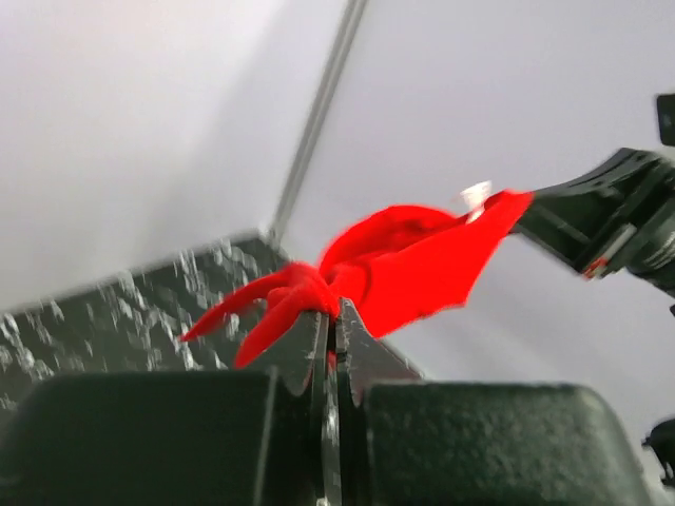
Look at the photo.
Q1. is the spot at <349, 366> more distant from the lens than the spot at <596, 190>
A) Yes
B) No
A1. B) No

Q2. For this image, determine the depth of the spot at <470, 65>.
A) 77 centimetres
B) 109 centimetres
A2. A) 77 centimetres

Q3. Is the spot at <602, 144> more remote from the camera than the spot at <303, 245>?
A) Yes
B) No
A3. B) No

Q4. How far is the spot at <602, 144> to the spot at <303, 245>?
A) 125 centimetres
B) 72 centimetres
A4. B) 72 centimetres

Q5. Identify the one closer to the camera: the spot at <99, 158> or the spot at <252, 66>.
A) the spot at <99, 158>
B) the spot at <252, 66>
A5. A) the spot at <99, 158>

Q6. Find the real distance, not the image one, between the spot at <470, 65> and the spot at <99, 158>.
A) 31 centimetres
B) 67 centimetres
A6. B) 67 centimetres

